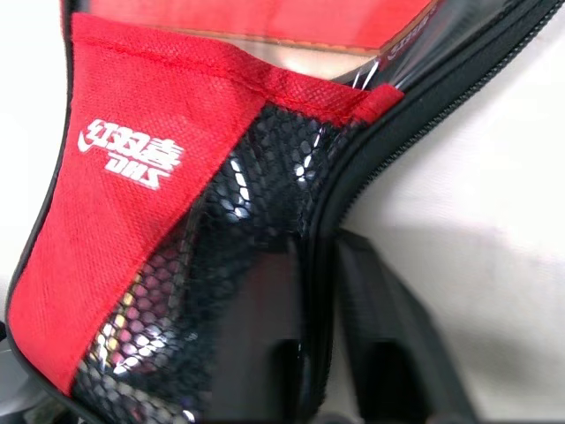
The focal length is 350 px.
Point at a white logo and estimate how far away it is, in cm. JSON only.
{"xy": [142, 158], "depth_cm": 10.4}
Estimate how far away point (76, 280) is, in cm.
11.0
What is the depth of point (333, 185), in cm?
8.7
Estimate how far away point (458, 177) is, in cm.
9.7
